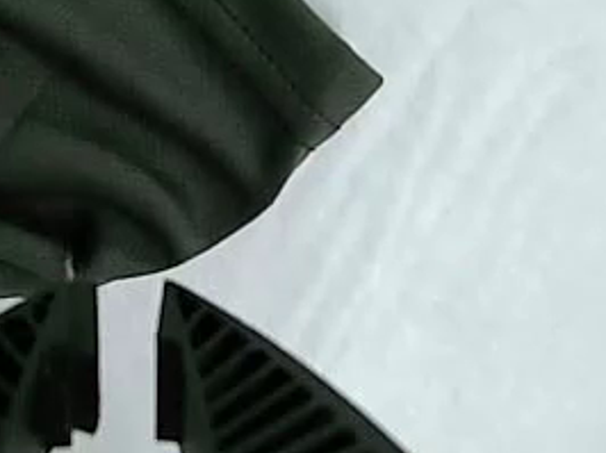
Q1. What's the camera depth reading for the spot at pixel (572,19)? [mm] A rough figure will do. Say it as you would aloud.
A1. two hundred six millimetres

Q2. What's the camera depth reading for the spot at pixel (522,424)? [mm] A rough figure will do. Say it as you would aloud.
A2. two hundred forty-two millimetres

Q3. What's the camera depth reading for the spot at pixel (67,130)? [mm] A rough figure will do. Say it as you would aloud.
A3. one hundred eighty-nine millimetres

